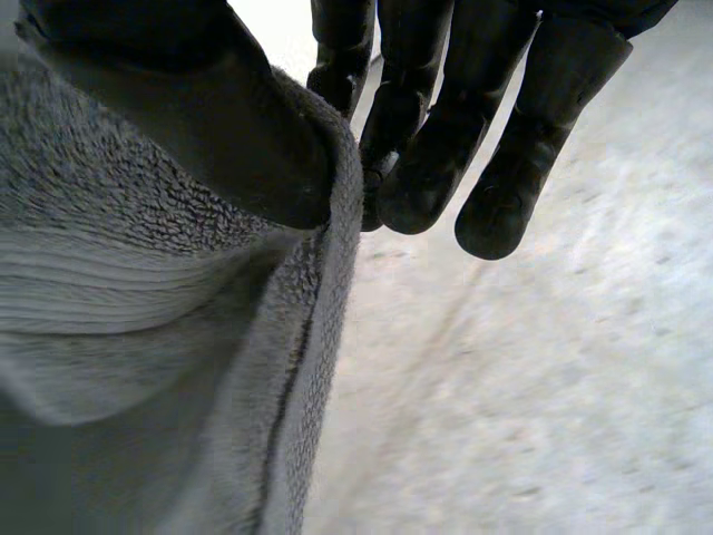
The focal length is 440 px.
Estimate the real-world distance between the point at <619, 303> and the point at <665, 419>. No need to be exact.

0.16 m.

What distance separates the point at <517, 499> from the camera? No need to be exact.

0.48 m.

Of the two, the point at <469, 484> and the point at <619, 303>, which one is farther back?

The point at <619, 303>.

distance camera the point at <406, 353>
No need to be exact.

0.62 m.

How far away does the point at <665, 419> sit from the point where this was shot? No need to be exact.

0.49 m.

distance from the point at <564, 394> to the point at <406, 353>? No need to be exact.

0.21 m.

